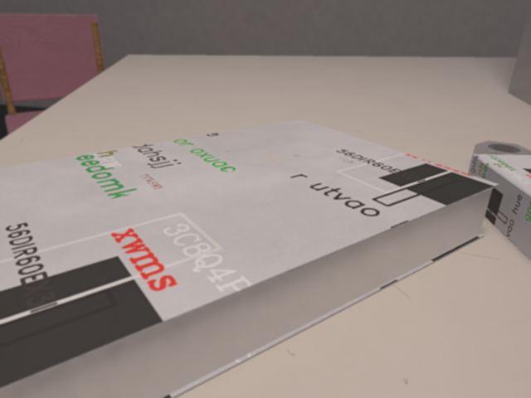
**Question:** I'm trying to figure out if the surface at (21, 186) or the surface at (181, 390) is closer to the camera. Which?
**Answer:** That's the surface at (181, 390).

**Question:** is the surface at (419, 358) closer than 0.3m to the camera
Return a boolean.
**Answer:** True

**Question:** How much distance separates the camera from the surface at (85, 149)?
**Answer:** About 0.319m from the camera.

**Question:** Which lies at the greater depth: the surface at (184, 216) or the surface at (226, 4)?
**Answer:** I think the surface at (226, 4).

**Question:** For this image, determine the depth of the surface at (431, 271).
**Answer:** Depth: 0.179m.

